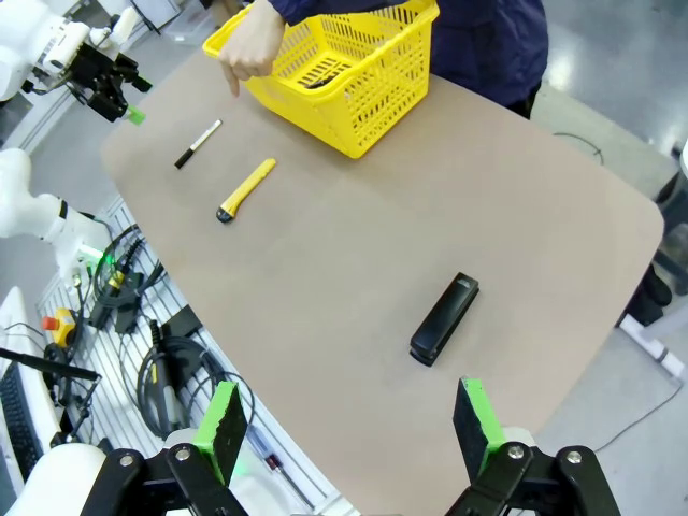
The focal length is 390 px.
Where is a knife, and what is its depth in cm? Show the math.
Position in the image: (247, 189)
Opposite edges: (219, 220), (272, 159)
Apparent size = √((272 − 219)² + (220 − 159)²) = 81 px
True size ≈ 14.7 cm
Distance = focal length × true size / apparent size = 390 × 14.7 / 81 = 70.8 cm
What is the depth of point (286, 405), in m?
0.54
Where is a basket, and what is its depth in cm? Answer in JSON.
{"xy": [376, 80], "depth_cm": 49.9}
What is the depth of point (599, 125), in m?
1.34
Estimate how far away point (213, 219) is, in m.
0.74
